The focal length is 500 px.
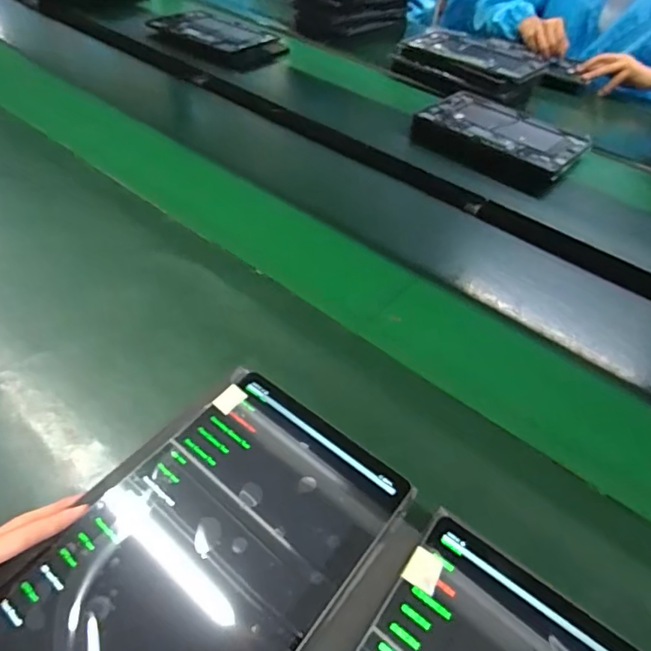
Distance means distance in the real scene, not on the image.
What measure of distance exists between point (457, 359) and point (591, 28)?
1142 mm

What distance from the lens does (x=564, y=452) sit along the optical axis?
1.441 feet

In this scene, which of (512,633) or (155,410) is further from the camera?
(155,410)

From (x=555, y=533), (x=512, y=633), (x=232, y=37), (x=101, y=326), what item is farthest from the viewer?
(x=232, y=37)

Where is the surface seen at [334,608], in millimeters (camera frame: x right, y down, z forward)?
(6, 178, 316)

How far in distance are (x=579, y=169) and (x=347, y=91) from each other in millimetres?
459

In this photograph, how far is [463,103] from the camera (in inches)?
35.47

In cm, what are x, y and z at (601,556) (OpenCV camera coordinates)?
(20.7, 17.3, 37.8)

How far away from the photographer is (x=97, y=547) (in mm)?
330

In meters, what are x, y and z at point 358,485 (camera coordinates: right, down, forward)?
(0.024, 0.118, 0.371)

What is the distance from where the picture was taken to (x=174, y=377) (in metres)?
0.48

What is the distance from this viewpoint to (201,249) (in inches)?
23.18

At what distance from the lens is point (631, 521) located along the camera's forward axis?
15.70 inches

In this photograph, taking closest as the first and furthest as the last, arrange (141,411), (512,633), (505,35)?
(512,633) → (141,411) → (505,35)

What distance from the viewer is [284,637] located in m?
0.30

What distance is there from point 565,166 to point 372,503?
0.64 metres

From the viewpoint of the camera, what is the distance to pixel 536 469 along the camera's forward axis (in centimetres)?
42.9

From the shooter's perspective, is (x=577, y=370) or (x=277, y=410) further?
(x=577, y=370)

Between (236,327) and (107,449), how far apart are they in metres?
0.17

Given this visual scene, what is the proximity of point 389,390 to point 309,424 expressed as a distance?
0.10 meters

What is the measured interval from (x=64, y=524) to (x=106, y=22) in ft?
3.84

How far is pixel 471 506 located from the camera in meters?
0.40
